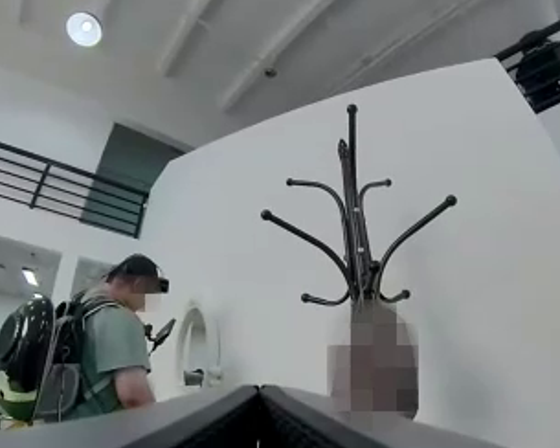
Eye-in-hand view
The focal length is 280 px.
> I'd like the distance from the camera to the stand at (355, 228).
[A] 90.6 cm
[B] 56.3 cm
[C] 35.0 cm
B
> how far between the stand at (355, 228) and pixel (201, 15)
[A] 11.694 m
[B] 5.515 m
B
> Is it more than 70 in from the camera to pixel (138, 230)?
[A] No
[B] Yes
B
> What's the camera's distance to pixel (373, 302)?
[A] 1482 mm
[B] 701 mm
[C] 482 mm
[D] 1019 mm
C
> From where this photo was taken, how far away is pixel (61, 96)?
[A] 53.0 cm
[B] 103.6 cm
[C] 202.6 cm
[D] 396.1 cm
D
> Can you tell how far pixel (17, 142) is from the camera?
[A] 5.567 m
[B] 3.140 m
B
